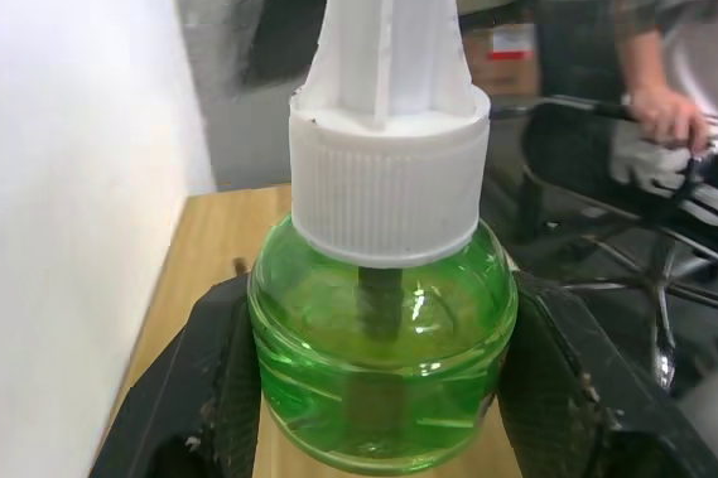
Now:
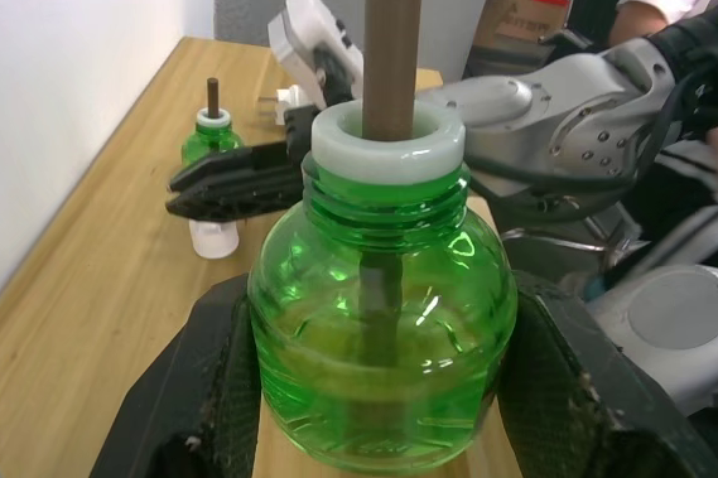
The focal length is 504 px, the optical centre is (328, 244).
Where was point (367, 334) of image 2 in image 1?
moved
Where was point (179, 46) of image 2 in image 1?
[187, 207]
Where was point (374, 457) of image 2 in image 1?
on the gripper
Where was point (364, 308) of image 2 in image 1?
moved
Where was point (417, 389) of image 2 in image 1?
moved
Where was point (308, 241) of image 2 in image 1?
moved
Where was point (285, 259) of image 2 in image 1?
moved
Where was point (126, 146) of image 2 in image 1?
[161, 334]
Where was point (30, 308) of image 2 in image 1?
out of view
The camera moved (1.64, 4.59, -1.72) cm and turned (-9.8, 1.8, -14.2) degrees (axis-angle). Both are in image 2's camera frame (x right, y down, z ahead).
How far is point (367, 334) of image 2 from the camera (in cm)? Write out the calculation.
Same point in image 1: it moved, so can't triangulate
Depth ≈ 7.0 cm
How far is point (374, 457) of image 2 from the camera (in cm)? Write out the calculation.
Same point in image 1: it moves with the camera, so can't triangulate
Depth ≈ 8.0 cm
